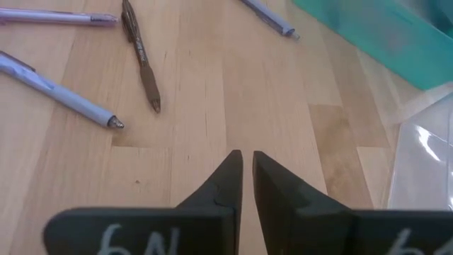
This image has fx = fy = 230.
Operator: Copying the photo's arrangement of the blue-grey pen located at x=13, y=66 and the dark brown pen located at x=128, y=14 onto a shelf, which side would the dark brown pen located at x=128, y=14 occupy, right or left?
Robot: right
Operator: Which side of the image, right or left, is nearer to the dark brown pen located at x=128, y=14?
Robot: left
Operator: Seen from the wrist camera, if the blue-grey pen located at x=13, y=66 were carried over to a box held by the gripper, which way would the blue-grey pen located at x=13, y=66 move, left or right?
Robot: right
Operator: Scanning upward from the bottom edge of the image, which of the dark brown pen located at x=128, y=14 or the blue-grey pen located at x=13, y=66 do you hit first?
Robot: the blue-grey pen
